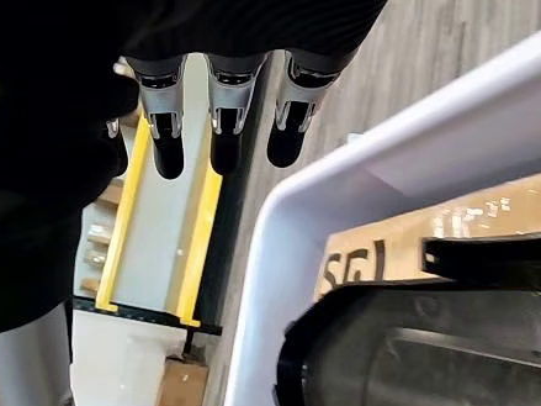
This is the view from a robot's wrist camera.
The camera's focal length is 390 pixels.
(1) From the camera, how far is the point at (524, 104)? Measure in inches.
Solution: 8.0
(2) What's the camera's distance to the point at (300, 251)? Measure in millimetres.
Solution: 334
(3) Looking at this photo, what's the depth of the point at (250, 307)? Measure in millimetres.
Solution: 325
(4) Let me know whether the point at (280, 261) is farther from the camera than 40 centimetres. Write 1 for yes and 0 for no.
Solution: 0
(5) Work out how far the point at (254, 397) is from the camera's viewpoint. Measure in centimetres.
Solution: 32.2
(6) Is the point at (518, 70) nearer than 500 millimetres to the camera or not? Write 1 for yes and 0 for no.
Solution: 1
